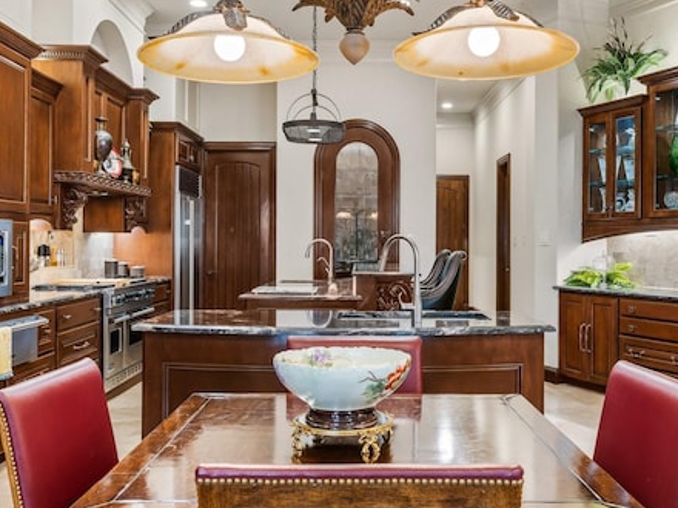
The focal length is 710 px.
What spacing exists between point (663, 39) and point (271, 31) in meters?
4.88

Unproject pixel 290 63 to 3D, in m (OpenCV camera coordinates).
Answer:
(-0.15, -0.59, 2.21)

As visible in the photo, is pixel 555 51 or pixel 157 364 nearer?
pixel 555 51

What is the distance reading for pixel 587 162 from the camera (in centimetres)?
598

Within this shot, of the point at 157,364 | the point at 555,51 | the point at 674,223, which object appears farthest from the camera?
the point at 674,223

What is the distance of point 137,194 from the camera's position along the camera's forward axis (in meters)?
5.98

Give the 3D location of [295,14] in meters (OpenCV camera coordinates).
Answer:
(-0.43, -2.34, 6.97)

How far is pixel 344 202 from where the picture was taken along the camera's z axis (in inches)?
310

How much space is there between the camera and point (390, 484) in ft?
3.06

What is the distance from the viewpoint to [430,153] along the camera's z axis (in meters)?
7.83

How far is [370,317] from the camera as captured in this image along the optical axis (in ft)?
10.8

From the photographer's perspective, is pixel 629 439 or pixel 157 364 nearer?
pixel 629 439

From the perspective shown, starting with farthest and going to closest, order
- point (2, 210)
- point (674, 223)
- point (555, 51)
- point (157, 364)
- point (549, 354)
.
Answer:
1. point (549, 354)
2. point (674, 223)
3. point (2, 210)
4. point (157, 364)
5. point (555, 51)

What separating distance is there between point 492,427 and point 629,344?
383 centimetres

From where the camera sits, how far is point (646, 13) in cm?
591

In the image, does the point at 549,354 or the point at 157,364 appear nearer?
the point at 157,364

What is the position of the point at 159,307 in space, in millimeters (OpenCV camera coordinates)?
(-1580, 468, 6355)

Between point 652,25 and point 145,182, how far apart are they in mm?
4550

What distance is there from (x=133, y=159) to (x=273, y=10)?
203cm

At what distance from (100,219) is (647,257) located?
177 inches

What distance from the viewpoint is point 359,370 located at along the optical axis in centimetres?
150

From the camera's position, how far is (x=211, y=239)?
817 centimetres

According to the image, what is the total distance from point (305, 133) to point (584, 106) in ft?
8.00
